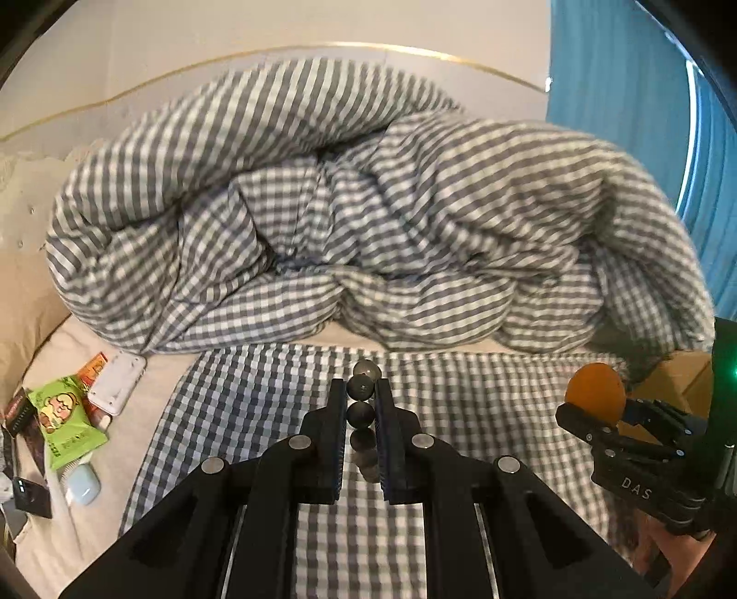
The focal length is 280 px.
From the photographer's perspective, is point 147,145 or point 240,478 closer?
point 240,478

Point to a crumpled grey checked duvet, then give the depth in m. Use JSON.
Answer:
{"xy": [368, 221], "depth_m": 0.334}

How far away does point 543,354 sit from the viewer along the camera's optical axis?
1.231 feet

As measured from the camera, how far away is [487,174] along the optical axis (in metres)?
0.26

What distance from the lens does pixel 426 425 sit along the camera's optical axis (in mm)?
308

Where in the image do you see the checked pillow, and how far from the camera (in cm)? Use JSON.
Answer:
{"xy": [258, 396], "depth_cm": 32.6}

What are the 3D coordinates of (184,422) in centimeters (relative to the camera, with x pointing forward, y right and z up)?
(27.3, -20.3, -12.5)

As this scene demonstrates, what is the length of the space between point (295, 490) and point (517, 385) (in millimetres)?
367

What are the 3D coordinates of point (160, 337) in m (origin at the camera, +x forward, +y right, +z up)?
(0.315, -0.263, -0.030)

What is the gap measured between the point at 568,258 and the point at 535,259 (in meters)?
0.06

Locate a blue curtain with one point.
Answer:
(622, 69)

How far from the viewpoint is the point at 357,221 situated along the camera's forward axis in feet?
1.09

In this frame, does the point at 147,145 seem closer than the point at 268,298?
Yes

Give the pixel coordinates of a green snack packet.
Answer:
(64,419)

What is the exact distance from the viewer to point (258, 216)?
31.5 centimetres

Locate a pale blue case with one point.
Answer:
(85,484)

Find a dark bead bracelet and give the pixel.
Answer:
(360,415)

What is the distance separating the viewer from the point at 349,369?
0.36 meters

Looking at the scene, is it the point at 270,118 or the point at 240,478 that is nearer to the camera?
the point at 240,478

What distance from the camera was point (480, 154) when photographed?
253 millimetres

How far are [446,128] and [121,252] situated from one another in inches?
15.31

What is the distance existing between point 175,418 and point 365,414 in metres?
0.28

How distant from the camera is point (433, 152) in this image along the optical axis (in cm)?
27.5
